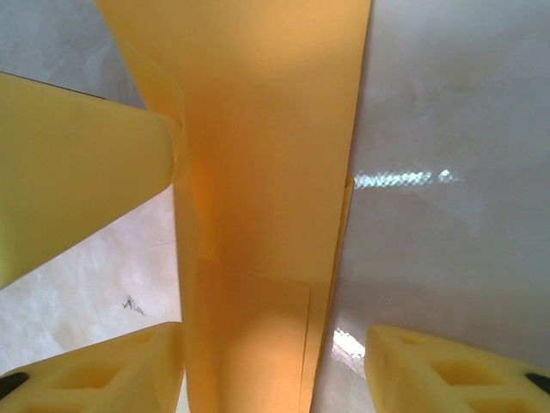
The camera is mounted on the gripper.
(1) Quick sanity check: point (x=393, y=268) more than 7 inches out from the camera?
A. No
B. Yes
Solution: A
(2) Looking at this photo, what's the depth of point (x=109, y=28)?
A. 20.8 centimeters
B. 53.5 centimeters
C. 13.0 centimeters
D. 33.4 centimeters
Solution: C
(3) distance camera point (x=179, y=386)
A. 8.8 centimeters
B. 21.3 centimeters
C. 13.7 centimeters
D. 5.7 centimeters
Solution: A
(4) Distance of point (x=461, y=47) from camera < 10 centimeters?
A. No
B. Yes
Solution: B
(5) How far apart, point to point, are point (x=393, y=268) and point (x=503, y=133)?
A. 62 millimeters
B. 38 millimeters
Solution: B
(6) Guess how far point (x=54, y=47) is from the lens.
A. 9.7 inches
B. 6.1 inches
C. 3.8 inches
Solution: B
